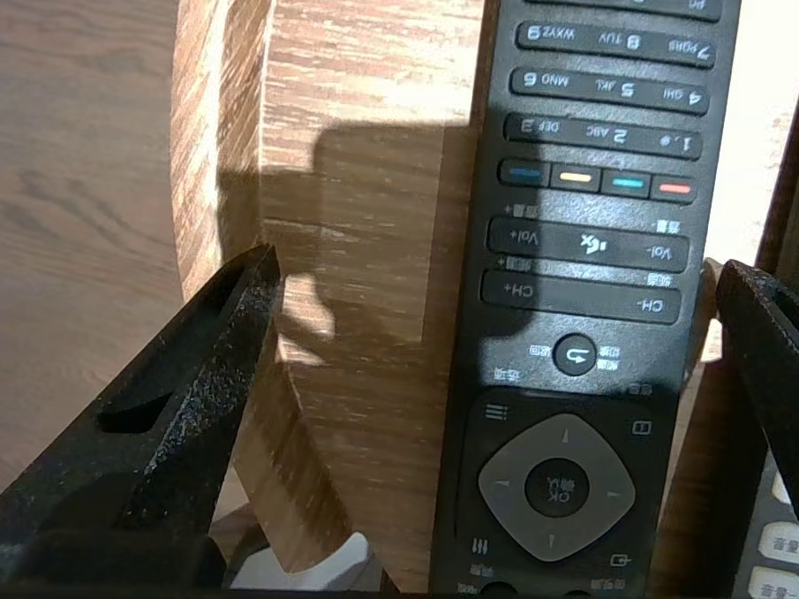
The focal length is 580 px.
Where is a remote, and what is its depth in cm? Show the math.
Pixel: (608, 54)
Edge pixels: (463, 265), (697, 288)
Size in pixels = sqrt((697 - 463)^2 + (288 - 265)^2) = 235 px
True size ≈ 4.5 cm
Distance from the camera = focal length * true size / size in pixels = 580 * 4.5 / 235 = 11.1 cm
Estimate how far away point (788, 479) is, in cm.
9.1
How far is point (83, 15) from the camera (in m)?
0.767
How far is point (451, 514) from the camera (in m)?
0.117
